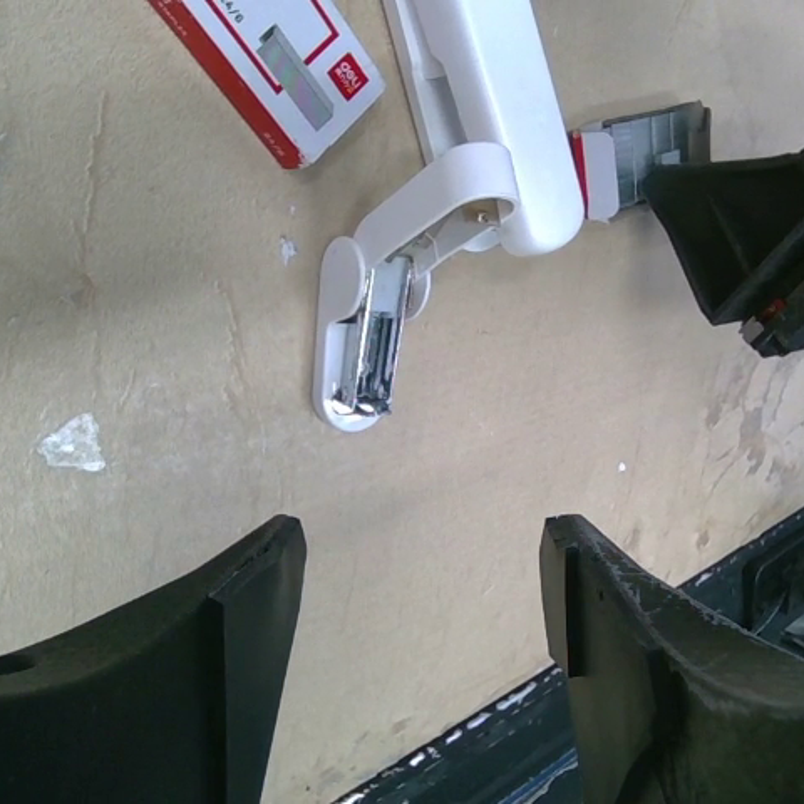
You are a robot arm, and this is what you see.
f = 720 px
Looking at this photo, what's the depth of the stapler @ (488, 116)? 21.5 centimeters
Quick one: lateral offset from the jaws to the stapler @ (488, 116)? right 1.3 centimeters
